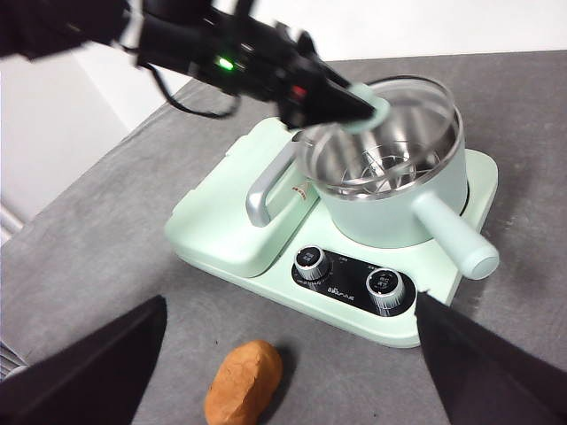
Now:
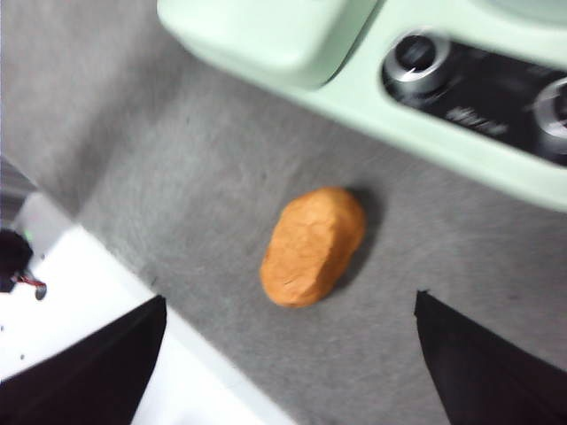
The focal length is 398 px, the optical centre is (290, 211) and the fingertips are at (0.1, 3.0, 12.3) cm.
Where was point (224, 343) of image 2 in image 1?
out of view
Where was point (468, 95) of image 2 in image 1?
[337, 279]
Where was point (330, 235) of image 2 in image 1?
[257, 369]
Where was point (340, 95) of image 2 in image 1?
[269, 281]
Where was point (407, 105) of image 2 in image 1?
[306, 286]
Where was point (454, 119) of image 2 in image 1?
[330, 293]
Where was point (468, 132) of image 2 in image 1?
[337, 300]
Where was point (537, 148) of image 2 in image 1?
[372, 306]
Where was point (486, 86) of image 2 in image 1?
[346, 274]
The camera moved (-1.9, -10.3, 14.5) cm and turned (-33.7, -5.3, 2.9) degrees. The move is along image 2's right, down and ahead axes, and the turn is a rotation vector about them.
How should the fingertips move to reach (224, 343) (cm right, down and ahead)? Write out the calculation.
In image 1: out of view, so can't triangulate
Depth: about 32.5 cm
Right of the camera = (x - centre x) * depth / focal length = (224 - 290) * 32.5 / 398 = -5.4 cm
Down from the camera = (y - centre y) * depth / focal length = (343 - 211) * 32.5 / 398 = 10.8 cm
Offset = (right, down, depth) - fingertips = (-5.4, 10.8, 32.5) - (0.1, 3.0, 12.3) = (-5.5, 7.8, 20.2) cm
Would the fingertips close on that exact spot? no
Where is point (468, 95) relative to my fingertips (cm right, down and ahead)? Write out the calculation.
In image 1: (337, 279)
Lens distortion: small
Without the rotation = (337, 279) rotated by (33.7, 5.3, -2.9) degrees = (379, 29)
Shift in x = 379 - 468 = -89 px
Pixels from centre = 379 - 290 = 89 px
Depth = (focal length * move right - pixels from centre * move ahead) / shift = (398 * (-1.9) - 89 * 14.5) / (-89) = (-756.2 - 1290.5) / (-89) = -2046.7 / (-89) = 23.0 cm
Right of the camera = (x - centre x) * depth / focal length = (468 - 290) * 23.0 / 398 = 10.3 cm
Down from the camera = (y - centre y) * depth / focal length = (95 - 211) * 23.0 / 398 = -6.7 cm
Offset = (right, down, depth) - fingertips = (10.3, -6.7, 23.0) - (0.1, 3.0, 12.3) = (10.2, -9.7, 10.7) cm
Would the fingertips close on that exact spot? no
